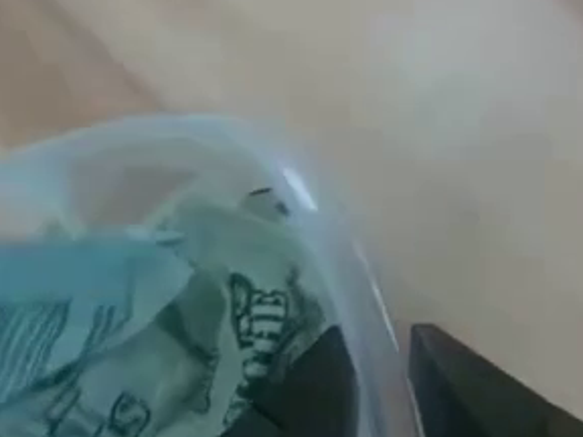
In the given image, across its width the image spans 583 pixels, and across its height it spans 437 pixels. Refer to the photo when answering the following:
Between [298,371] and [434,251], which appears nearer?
[298,371]

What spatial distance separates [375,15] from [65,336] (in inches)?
3.73

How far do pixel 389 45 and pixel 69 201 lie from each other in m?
0.082

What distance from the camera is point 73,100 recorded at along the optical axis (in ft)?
0.525

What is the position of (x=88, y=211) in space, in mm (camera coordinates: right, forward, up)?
(-47, 155, 2)

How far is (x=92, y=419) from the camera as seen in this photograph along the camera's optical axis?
4.95 inches

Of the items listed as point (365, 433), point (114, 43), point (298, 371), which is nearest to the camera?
point (298, 371)

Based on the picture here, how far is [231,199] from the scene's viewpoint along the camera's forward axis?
14.7 centimetres

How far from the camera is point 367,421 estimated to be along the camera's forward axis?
0.139 meters

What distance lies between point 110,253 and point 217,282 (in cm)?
2.3

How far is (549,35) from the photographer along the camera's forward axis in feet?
0.462

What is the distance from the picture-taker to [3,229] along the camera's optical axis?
0.530ft

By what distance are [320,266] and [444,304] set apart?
0.028 metres

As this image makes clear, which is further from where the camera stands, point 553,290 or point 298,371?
point 553,290

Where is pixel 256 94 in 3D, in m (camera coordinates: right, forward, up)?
(-0.008, 0.152, 0.028)

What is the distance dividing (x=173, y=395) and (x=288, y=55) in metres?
0.078

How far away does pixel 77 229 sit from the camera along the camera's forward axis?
154mm

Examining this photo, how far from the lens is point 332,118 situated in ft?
0.488

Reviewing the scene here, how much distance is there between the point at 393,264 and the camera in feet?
0.476

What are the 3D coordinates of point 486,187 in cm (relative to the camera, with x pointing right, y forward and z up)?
(4.3, 14.2, 0.7)

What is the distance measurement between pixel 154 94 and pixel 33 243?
0.044 meters

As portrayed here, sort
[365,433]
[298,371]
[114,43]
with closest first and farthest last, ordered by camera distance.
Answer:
[298,371] < [365,433] < [114,43]
